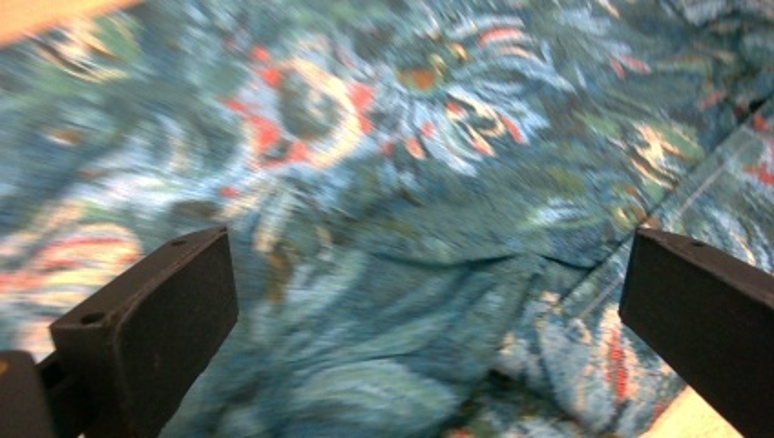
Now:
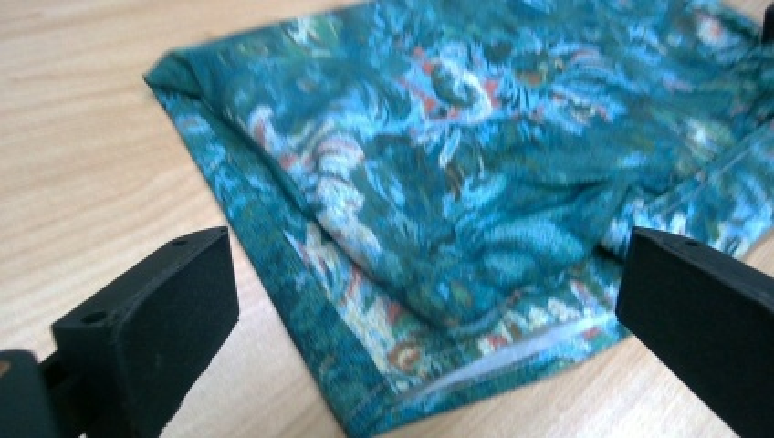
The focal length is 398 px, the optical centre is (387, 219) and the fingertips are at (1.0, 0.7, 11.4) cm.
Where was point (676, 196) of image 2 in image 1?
[611, 272]
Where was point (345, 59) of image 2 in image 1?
[150, 77]
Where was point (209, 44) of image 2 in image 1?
out of view
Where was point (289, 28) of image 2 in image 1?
[54, 39]
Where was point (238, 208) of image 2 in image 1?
out of view
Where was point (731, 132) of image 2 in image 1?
[699, 137]
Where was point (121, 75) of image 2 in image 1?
out of view
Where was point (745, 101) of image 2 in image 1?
[721, 81]
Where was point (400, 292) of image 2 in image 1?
out of view
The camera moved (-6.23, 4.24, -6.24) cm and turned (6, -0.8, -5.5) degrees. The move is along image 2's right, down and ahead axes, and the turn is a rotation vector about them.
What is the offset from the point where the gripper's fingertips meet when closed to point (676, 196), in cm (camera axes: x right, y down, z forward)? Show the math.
Match in image 1: (611, 272)
Lens distortion: small
Corrected for the turn = (611, 272) rotated by (-6, 0.8, 5.5) degrees = (615, 338)
Parallax in y = 338 - 196 = 142 px
Pixels from centre = 338 - 219 = 119 px
Depth = (focal length * move down - pixels from centre * move ahead) / parallax = (398 * 4.24 - 119 * (-6.24)) / 142 = (1687.52 - (-742.56)) / 142 = 2430.08 / 142 = 17.1 cm
Right of the camera: about 12.6 cm
Down from the camera: about -1.0 cm
Offset = (right, down, depth) - fingertips = (12.6, -1.0, 17.1) - (1.0, 0.7, 11.4) = (11.6, -1.7, 5.7) cm
Would closing now pinch that exact spot? no
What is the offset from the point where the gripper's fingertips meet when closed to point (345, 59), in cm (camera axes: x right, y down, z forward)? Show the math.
Match in image 1: (150, 77)
Lens distortion: small
Corrected for the turn = (150, 77) rotated by (-6, 0.8, 5.5) degrees = (177, 103)
Parallax in x = 177 - 345 = -168 px
Pixels from centre = 177 - 387 = -210 px
Depth = (focal length * move right - pixels from centre * move ahead) / parallax = (398 * (-6.23) - (-210) * (-6.24)) / (-168) = (-2479.54 - 1310.4) / (-168) = -3789.94 / (-168) = 22.6 cm
Right of the camera = (x - centre x) * depth / focal length = (345 - 387) * 22.6 / 398 = -2.4 cm
Down from the camera = (y - centre y) * depth / focal length = (59 - 219) * 22.6 / 398 = -9.1 cm
Offset = (right, down, depth) - fingertips = (-2.4, -9.1, 22.6) - (1.0, 0.7, 11.4) = (-3.4, -9.8, 11.2) cm
Would closing now pinch that exact spot? no
